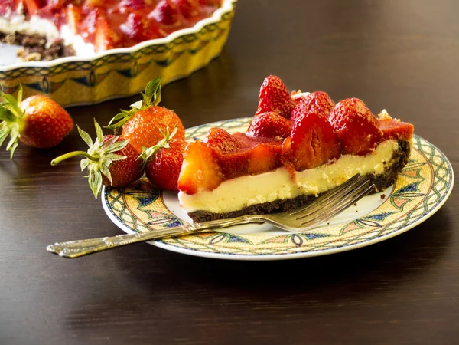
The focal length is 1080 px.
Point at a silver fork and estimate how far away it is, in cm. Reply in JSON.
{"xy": [278, 220], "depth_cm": 58.2}
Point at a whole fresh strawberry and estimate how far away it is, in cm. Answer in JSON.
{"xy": [107, 160], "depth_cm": 60.9}
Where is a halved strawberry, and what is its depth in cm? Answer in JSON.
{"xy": [355, 126], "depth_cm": 61.1}
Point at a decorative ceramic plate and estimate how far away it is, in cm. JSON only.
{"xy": [274, 241], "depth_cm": 55.3}
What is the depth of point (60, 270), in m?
0.565
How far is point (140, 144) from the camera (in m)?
0.643
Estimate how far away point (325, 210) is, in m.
0.594
